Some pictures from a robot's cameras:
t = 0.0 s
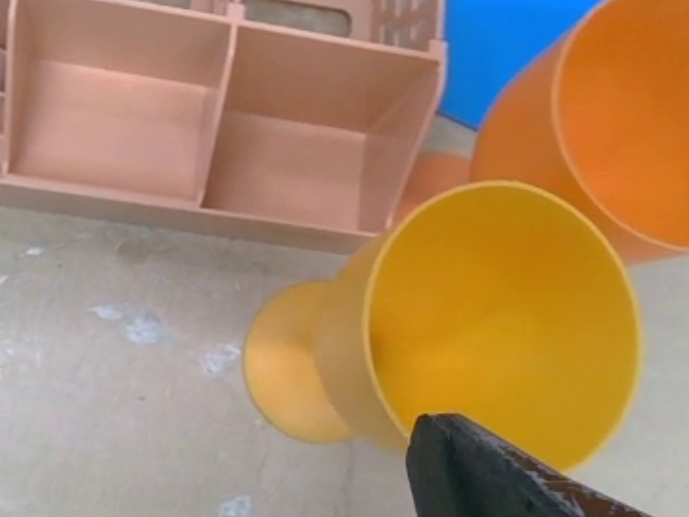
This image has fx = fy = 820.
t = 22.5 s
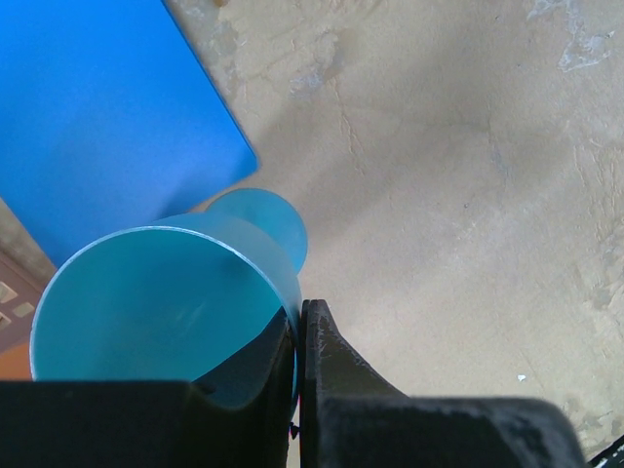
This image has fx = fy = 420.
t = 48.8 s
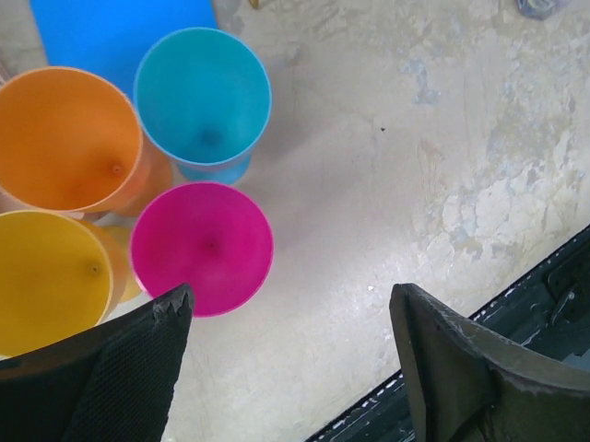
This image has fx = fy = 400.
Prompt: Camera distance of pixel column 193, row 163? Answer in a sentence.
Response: From the lens, pixel column 193, row 163 is about 24.3 centimeters away.

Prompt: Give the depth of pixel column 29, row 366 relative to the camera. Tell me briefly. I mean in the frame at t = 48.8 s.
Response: Pixel column 29, row 366 sits 7.6 centimeters from the camera.

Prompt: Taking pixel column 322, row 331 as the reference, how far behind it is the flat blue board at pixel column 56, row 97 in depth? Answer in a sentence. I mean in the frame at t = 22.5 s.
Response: The camera's distance to the flat blue board at pixel column 56, row 97 is greater than its distance to pixel column 322, row 331 by 15.1 centimeters.

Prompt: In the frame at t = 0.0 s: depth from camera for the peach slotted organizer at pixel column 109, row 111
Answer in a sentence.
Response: The scene depth at the peach slotted organizer at pixel column 109, row 111 is 35.0 centimeters.

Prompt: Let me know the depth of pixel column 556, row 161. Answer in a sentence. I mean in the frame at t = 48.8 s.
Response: Pixel column 556, row 161 lies at roughly 47.6 centimeters from the camera.

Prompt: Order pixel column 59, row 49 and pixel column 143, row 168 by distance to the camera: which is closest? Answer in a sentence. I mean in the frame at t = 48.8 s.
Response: Comparing pixel column 59, row 49 and pixel column 143, row 168, the smaller distance from the camera belongs to pixel column 143, row 168.

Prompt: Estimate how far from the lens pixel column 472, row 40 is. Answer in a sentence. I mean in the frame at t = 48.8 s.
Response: The distance between the lens and pixel column 472, row 40 is 46.2 centimeters.

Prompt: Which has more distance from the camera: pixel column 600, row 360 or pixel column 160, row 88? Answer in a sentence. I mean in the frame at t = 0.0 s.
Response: Given pixel column 160, row 88 and pixel column 600, row 360, the farther one from the lens is pixel column 160, row 88.

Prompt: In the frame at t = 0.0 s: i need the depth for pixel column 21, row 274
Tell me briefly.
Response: Pixel column 21, row 274 sits 34.9 centimeters from the camera.

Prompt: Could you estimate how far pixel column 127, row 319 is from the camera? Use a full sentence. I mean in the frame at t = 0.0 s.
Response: The distance between the camera and pixel column 127, row 319 comes out to 36.0 centimeters.

